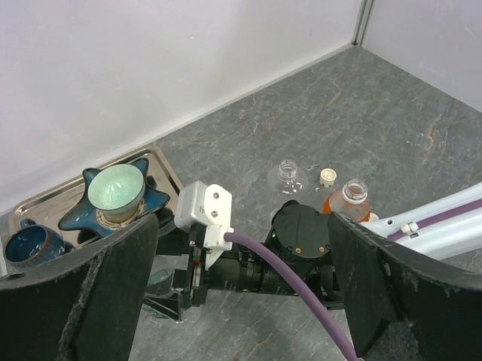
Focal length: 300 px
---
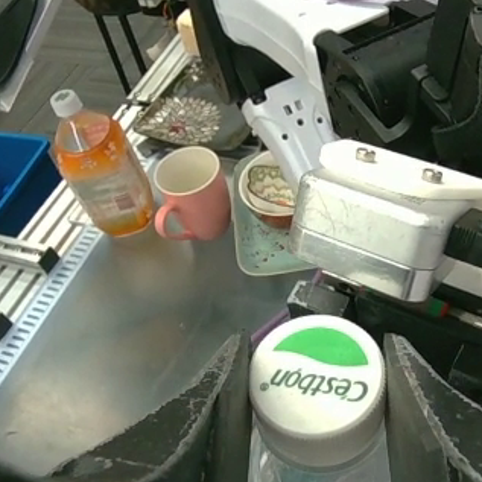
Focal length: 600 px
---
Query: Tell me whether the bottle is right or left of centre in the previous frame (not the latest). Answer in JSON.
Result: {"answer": "right"}
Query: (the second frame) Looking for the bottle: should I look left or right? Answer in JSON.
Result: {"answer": "left"}
